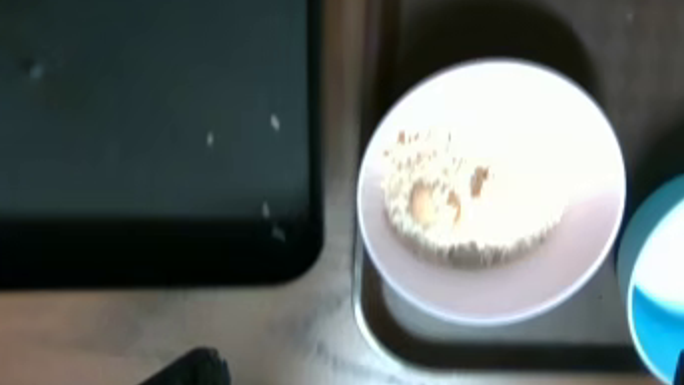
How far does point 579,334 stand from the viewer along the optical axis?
34.9 centimetres

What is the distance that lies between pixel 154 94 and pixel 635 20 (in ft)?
0.771

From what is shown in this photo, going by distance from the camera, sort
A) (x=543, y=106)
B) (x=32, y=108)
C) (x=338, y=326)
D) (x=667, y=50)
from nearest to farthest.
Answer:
(x=543, y=106) → (x=667, y=50) → (x=32, y=108) → (x=338, y=326)

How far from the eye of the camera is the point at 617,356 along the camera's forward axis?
0.351 m

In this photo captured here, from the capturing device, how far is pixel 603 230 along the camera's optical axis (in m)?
0.285

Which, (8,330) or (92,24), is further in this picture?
(8,330)

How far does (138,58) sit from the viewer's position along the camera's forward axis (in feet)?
1.033

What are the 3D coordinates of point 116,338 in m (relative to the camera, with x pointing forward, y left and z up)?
(0.361, 0.114, -0.074)

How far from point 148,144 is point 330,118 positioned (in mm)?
87

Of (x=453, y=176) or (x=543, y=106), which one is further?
(x=453, y=176)

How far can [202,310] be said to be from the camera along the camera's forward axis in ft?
1.166

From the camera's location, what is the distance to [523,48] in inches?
12.01

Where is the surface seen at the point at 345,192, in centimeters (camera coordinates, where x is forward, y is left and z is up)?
(32.9, -0.3, 0.0)

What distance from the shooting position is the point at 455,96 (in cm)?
28.1

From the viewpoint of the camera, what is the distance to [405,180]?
30.8cm

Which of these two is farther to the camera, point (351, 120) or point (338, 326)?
point (338, 326)

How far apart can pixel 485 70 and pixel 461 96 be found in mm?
19

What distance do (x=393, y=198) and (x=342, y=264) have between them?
0.169ft

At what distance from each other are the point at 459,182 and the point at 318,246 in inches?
2.97

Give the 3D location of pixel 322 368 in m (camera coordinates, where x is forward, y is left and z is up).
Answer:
(0.362, 0.009, -0.094)

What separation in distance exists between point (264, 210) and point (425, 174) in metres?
0.084

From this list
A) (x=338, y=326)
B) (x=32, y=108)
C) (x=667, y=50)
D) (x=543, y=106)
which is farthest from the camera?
(x=338, y=326)

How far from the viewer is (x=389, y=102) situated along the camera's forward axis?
0.316 m
